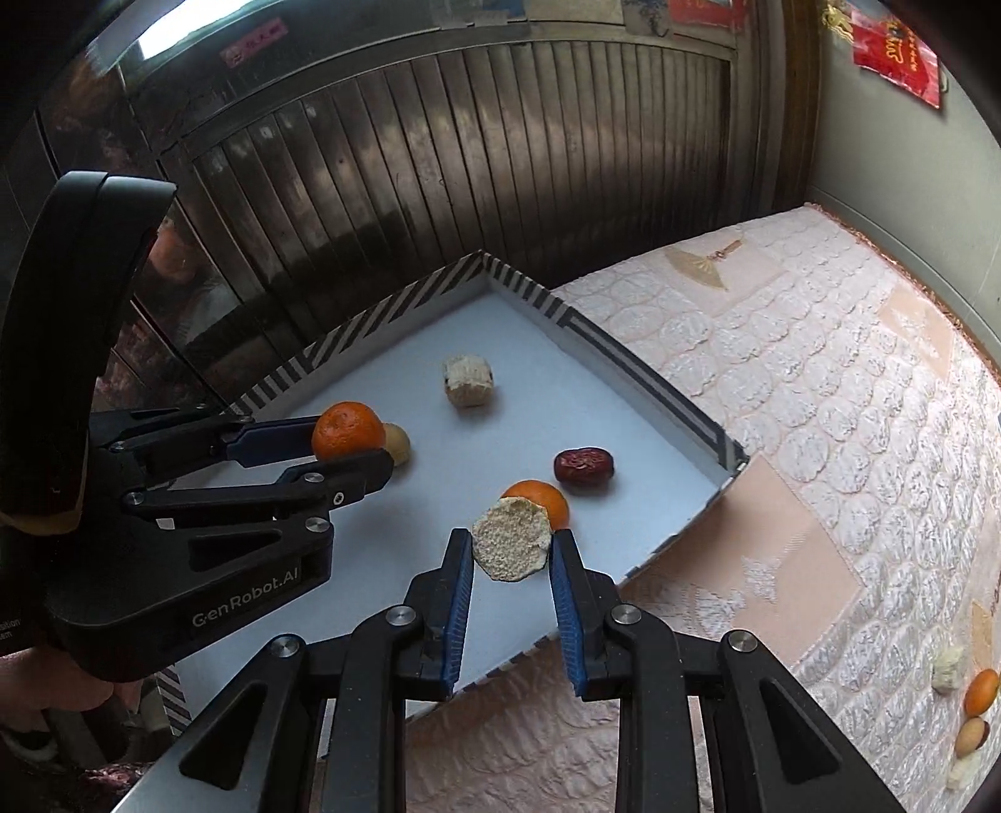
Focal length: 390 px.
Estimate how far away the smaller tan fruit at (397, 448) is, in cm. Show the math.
Actual span: about 2.2 cm
Edge pixels: (397, 424), (397, 466)
Span in pixels = 466 - 424 = 42 px
Distance from the camera = focal length * actual span / span in pixels = 390 * 2.2 / 42 = 20.4 cm
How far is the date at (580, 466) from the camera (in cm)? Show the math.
Actual span: about 2.8 cm
Edge pixels: (553, 466), (614, 466)
Span in pixels = 614 - 553 = 61 px
Distance from the camera = focal length * actual span / span in pixels = 390 * 2.8 / 61 = 17.9 cm
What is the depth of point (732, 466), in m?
0.154
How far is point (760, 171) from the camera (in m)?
0.403
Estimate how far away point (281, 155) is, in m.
0.186
